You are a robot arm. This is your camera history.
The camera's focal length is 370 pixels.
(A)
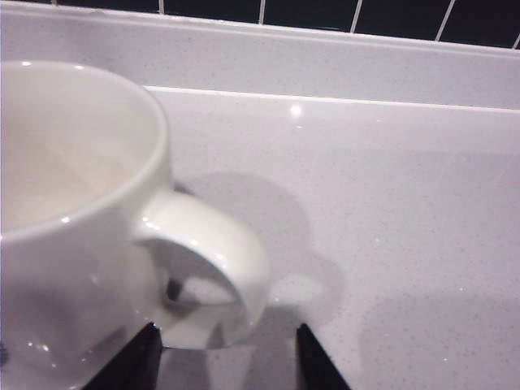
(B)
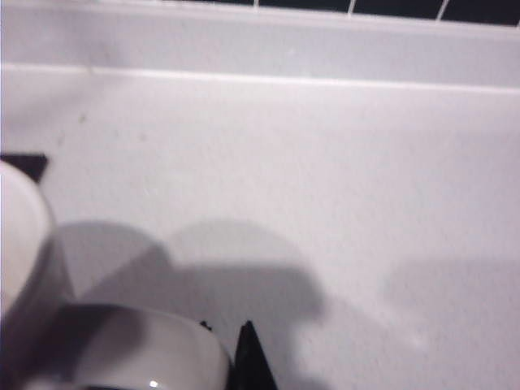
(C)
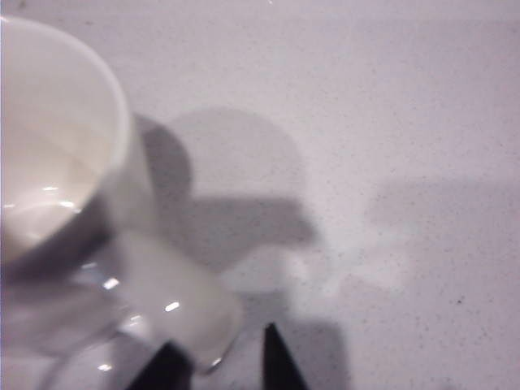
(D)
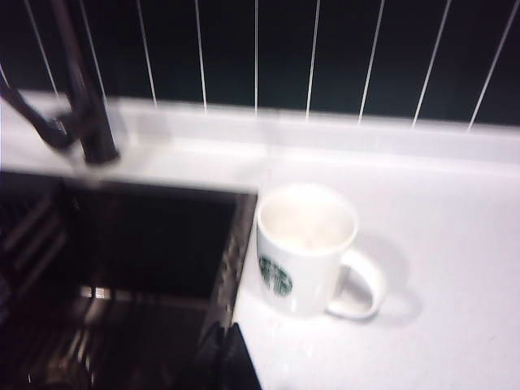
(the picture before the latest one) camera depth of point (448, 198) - 20.3cm
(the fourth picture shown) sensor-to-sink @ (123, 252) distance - 53.5cm
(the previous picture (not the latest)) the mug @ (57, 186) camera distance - 16.5cm
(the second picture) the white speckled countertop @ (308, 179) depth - 24.5cm
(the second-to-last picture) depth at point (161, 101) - 21.6cm
